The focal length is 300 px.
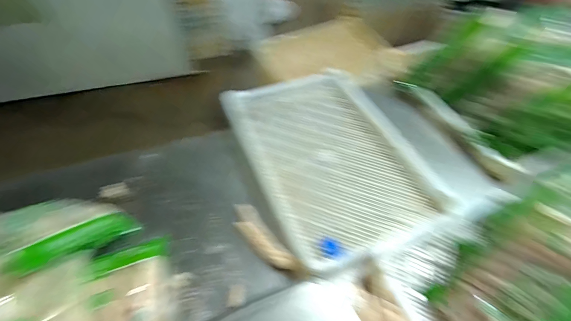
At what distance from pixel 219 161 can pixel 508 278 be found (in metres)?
0.690

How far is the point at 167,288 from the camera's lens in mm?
605

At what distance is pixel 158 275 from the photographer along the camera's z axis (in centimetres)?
59.8

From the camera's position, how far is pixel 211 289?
0.617 m

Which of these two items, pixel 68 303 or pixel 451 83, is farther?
pixel 451 83

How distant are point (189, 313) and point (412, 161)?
0.656 meters

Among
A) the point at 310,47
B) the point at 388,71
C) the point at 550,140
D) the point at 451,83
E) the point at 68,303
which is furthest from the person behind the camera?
the point at 310,47

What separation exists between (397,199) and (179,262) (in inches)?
21.59

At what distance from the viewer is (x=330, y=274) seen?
60.3 centimetres

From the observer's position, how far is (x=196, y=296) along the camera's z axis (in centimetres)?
61.0

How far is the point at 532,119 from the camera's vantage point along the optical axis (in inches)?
30.89

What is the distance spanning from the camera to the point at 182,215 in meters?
0.801

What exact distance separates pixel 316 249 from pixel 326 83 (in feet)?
1.922

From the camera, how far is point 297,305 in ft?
1.623

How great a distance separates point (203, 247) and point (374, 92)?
70.8 centimetres

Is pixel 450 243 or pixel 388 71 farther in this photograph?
pixel 388 71

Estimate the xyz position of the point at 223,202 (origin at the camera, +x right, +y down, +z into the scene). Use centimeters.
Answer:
(-17.0, 11.5, 83.3)

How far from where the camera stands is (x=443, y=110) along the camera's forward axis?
0.907m

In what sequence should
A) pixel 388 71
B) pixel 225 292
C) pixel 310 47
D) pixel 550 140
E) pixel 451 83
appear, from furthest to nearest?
pixel 310 47
pixel 388 71
pixel 451 83
pixel 550 140
pixel 225 292

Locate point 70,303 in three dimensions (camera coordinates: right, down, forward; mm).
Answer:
(-341, 227, 479)

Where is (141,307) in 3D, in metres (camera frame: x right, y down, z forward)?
(-0.254, 0.259, 0.532)

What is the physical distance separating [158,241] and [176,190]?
0.615 ft

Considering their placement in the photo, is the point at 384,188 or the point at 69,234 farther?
the point at 384,188
